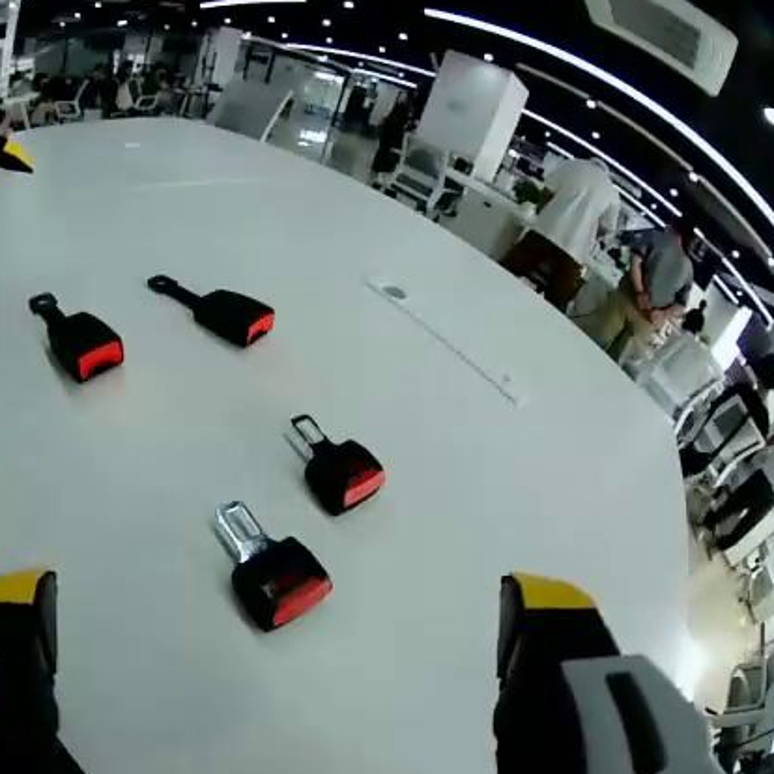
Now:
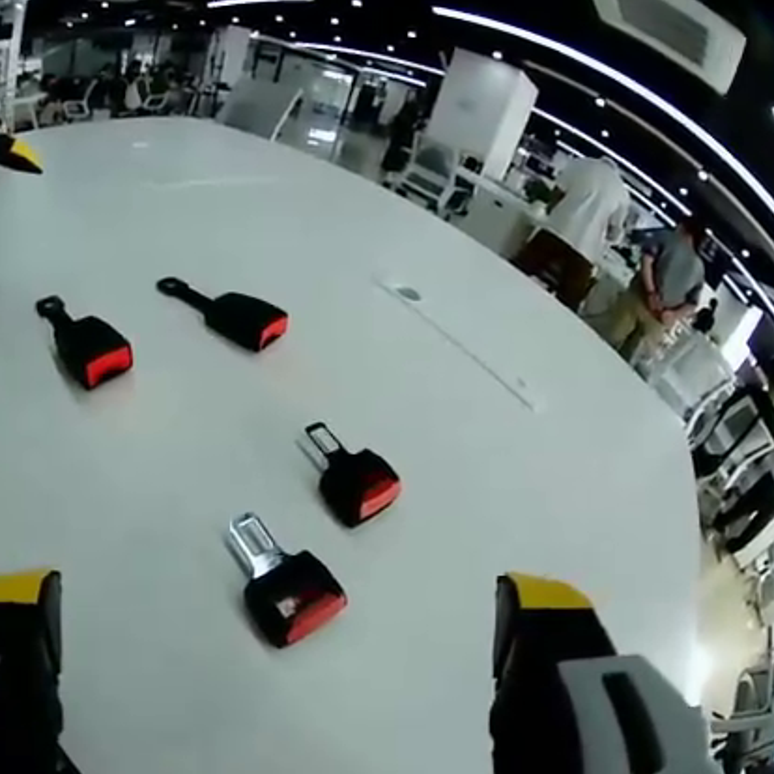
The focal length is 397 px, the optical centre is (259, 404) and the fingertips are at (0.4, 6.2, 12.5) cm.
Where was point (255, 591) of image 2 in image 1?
[242, 576]
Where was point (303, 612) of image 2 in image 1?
[288, 595]
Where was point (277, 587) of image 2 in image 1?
[263, 572]
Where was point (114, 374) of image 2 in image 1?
[106, 368]
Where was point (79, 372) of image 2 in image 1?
[71, 366]
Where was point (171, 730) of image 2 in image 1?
[161, 717]
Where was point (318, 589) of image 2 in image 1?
[303, 574]
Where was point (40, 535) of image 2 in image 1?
[35, 525]
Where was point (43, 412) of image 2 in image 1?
[36, 406]
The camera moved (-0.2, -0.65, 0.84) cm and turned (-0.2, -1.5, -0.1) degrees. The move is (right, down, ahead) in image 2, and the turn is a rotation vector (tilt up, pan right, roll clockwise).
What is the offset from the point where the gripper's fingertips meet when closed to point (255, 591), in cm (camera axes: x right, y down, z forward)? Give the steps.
Same point in image 1: (242, 576)
Lens distortion: too large to triangulate
Depth by eye ~ 20.6 cm
Right of the camera ~ -0.2 cm
Down from the camera ~ 10.5 cm
From the fingertips = (right, down, depth) - fingertips = (-0.2, 10.5, 20.6) - (0.4, 6.2, 12.5) = (-0.6, 4.3, 8.1) cm
Between the fingers? no
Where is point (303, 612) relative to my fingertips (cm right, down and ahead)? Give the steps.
Same point in image 1: (288, 595)
Lens distortion: too large to triangulate
Depth by eye ~ 19.6 cm
Right of the camera ~ 2.4 cm
Down from the camera ~ 11.4 cm
From the fingertips = (right, down, depth) - fingertips = (2.4, 11.4, 19.6) - (0.4, 6.2, 12.5) = (2.0, 5.2, 7.1) cm
Between the fingers? no
